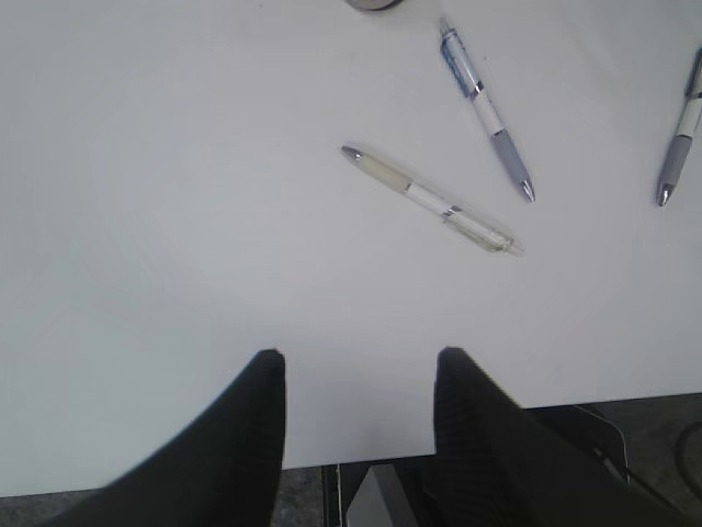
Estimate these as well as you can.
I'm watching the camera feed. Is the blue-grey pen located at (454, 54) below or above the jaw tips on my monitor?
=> above
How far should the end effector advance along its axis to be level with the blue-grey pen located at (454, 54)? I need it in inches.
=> 12.3 inches
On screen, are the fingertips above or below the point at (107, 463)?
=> above
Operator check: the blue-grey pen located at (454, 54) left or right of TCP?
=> right
